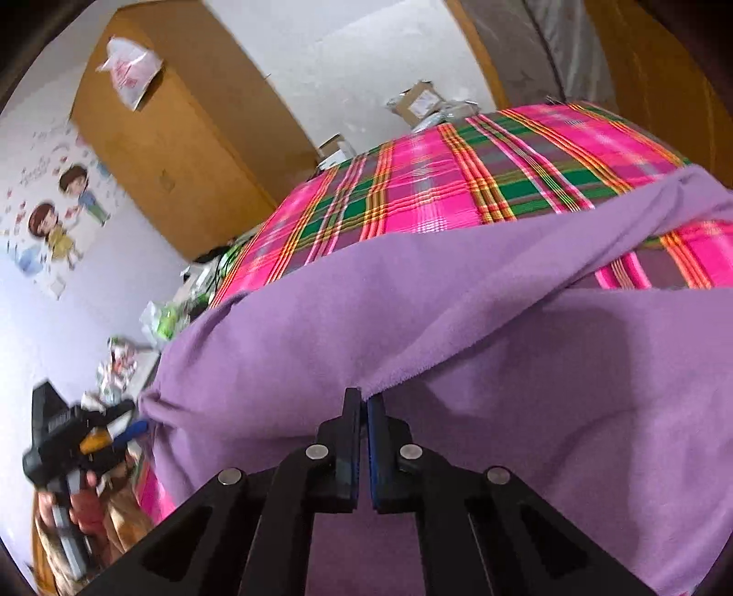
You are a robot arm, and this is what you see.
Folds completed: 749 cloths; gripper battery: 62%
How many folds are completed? 749 cloths
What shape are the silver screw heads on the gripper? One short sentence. The screw heads are round.
The wooden wardrobe near (174,151) further away than the plaid sheet near (458,184)? Yep.
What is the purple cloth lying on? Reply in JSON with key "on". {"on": "bed with a plaid sheet"}
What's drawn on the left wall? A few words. two cartoon children
